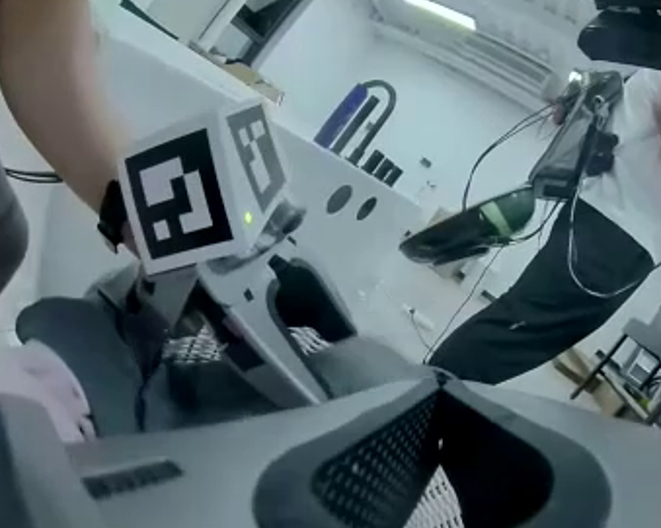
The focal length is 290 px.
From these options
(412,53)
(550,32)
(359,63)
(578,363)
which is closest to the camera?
(550,32)

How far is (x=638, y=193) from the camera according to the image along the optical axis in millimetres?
381

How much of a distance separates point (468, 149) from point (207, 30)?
3745 millimetres

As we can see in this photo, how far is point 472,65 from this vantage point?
3.096m

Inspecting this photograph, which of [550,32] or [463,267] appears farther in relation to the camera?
[463,267]

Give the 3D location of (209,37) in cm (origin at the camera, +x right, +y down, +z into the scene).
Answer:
(-168.2, -262.1, 317.1)

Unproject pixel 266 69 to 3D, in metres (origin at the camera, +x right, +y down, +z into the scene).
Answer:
(-1.061, -2.629, 3.812)

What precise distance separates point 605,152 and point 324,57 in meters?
4.797

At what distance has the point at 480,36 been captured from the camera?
269.6cm

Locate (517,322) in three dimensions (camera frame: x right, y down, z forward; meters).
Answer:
(0.408, 0.143, 0.563)

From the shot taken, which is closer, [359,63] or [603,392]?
[603,392]

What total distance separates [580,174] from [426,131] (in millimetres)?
3931

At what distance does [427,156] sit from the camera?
3911 millimetres

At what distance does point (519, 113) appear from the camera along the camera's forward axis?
3.140 metres

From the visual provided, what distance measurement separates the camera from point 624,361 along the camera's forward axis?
2447 millimetres

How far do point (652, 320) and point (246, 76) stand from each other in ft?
18.128

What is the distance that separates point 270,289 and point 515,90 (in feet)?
13.537

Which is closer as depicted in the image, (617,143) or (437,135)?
(617,143)

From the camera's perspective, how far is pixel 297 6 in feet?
11.316

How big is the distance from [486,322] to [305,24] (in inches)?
182.32

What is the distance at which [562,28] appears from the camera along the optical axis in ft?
5.308

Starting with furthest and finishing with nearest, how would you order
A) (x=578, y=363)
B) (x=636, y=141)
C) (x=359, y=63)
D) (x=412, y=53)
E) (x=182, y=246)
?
(x=359, y=63), (x=412, y=53), (x=578, y=363), (x=636, y=141), (x=182, y=246)

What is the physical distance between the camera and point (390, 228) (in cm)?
141.5
